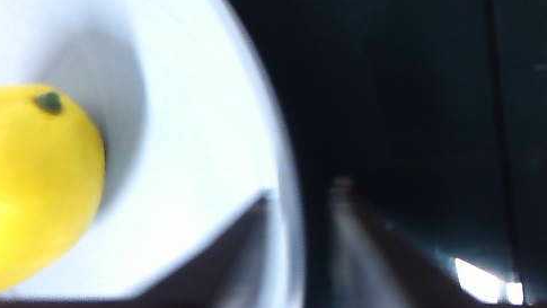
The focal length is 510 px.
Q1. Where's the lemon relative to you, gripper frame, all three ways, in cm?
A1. Left 7.8cm, up 0.6cm, forward 1.0cm

